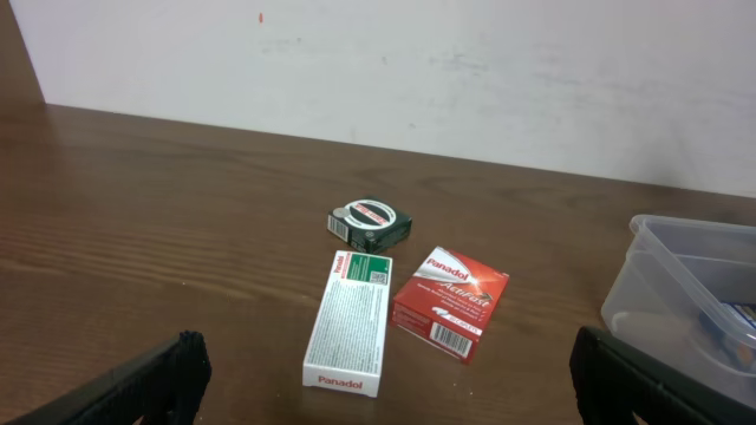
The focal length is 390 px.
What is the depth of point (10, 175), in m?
0.42
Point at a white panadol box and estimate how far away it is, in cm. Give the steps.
Pixel: (345, 348)
Endpoints: (317, 316), (386, 327)
Span in the image = √((386 - 317)² + (327 - 316)²) = 70 px
True span ≈ 5.0 cm
Depth = focal length · true span / span in the image = 390 · 5.0 / 70 = 27.9 cm
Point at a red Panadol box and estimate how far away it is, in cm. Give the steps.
Pixel: (447, 299)
Endpoints: (408, 282), (488, 319)
Span in the image = √((488 - 408)² + (319 - 282)²) = 88 px
True span ≈ 6.8 cm
Depth = focal length · true span / span in the image = 390 · 6.8 / 88 = 30.1 cm
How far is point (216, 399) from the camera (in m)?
0.24
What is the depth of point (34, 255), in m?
0.33
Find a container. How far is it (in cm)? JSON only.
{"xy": [680, 335], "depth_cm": 24.9}
